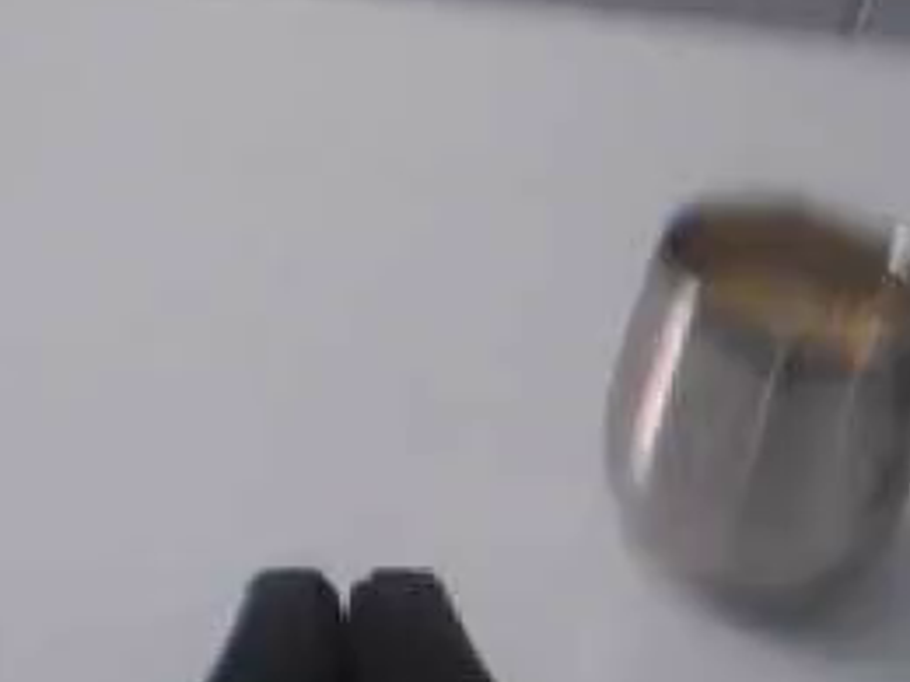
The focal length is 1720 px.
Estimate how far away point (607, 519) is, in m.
0.441
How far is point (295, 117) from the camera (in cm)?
62.7
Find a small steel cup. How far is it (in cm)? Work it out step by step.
Location: (785, 334)
Opposite edges: (719, 590), (820, 211)
Apparent size = √((820 - 719)² + (590 - 211)²) = 392 px
True size ≈ 9.7 cm
Distance from the camera = focal length · true size / apparent size = 1720 · 9.7 / 392 = 42.6 cm
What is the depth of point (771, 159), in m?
0.617
